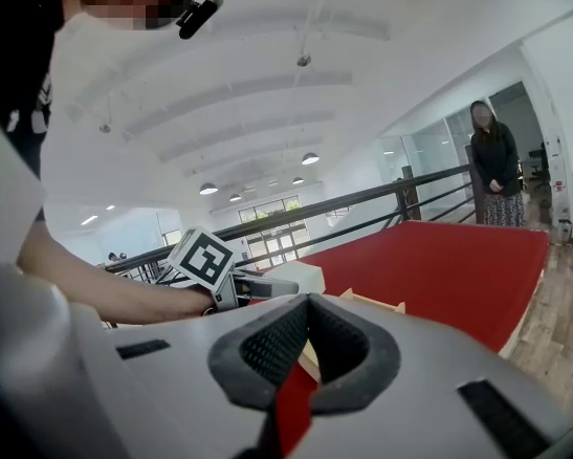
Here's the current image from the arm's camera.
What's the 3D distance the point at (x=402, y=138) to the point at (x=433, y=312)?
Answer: About 209.9 in
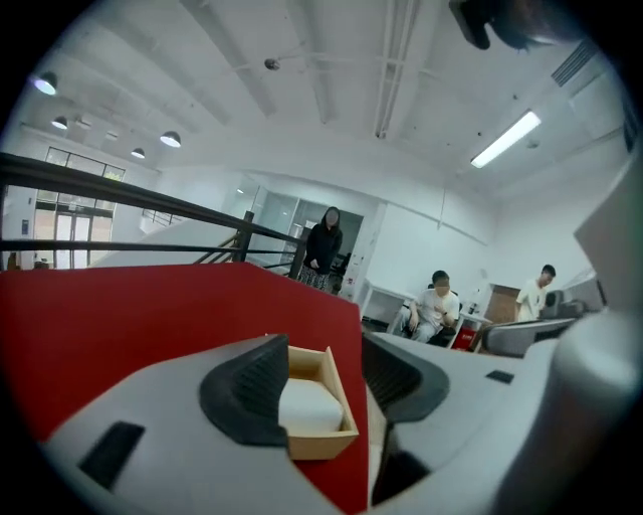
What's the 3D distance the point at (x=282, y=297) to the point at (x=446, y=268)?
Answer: About 120.7 in
